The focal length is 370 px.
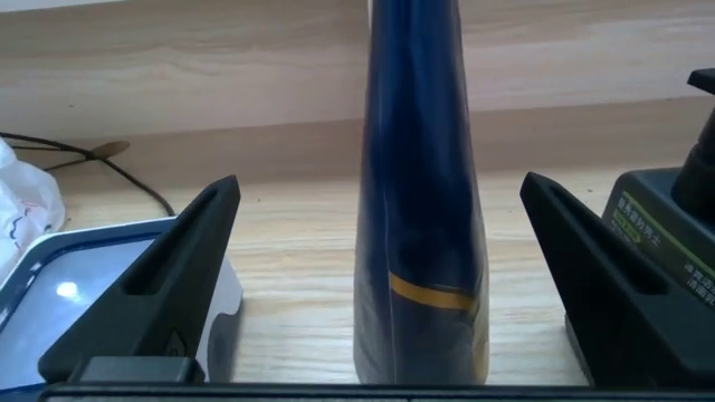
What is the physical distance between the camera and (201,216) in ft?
0.321

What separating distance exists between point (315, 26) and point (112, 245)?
0.984 ft

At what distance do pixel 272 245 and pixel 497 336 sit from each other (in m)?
0.166

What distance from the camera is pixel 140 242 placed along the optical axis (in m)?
0.184

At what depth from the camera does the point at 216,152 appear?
1.361ft

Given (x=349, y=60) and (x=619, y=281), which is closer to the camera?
(x=619, y=281)

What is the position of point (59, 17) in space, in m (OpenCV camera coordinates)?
(-0.325, -0.204, 0.400)

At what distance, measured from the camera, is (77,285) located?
0.169m

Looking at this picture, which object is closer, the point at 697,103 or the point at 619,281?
the point at 619,281

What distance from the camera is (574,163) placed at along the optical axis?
0.327 m

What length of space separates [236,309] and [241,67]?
306 mm

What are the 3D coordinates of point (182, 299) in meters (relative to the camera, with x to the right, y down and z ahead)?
(-0.038, 0.022, 0.081)

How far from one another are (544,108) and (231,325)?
404mm

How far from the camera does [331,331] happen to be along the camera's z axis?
21.0 centimetres

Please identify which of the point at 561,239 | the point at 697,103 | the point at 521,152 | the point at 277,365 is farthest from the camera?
the point at 697,103

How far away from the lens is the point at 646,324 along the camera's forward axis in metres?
0.069

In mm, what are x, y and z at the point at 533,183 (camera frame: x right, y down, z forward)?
(56, -6, 115)

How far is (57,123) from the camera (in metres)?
0.475

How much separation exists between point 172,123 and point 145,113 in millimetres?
34

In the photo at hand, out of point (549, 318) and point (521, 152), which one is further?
point (521, 152)

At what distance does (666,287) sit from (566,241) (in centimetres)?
2.4

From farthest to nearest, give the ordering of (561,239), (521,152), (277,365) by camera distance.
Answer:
(521,152)
(277,365)
(561,239)

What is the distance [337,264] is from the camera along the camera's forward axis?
0.827 ft
